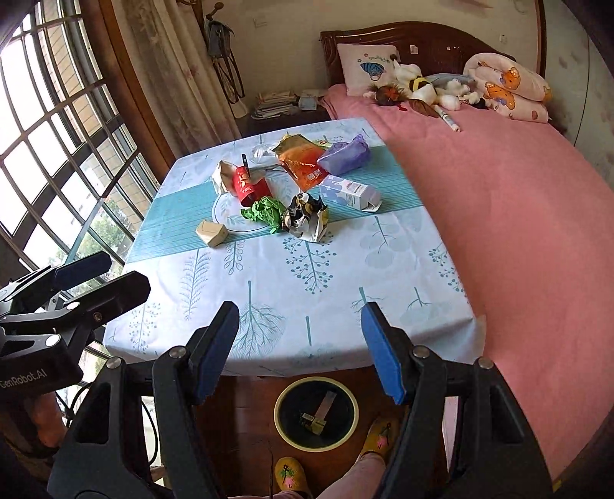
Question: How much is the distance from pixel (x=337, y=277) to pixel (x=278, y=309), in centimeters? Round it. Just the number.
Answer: 10

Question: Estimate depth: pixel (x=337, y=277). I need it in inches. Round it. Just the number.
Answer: 14

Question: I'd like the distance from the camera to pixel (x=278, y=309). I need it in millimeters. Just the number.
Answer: 334

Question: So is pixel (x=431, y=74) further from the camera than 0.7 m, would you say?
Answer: Yes

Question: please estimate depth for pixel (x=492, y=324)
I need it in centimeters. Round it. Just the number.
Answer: 35

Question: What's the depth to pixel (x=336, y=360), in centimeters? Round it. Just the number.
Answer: 29

